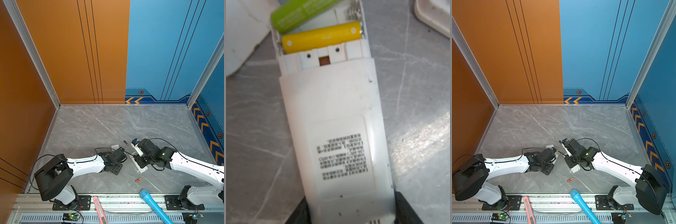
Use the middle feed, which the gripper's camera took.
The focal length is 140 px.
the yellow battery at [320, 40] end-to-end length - 4 cm
